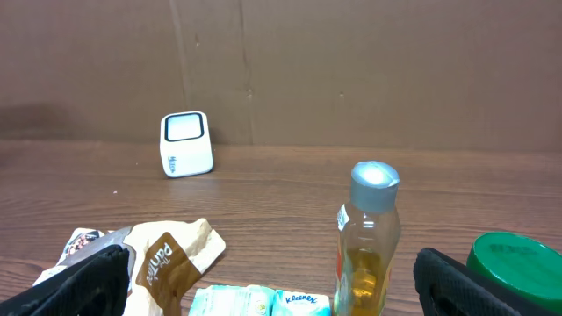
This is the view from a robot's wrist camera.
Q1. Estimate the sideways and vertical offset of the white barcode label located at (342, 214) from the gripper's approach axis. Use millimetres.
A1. right 47 millimetres, down 54 millimetres

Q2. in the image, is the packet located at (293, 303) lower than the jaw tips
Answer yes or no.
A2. yes

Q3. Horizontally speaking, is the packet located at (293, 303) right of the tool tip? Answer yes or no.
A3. yes

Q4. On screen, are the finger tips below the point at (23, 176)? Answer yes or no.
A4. yes

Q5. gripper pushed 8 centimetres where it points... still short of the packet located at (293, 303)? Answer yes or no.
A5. yes

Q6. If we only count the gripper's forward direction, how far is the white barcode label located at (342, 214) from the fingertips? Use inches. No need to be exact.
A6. roughly 4 inches

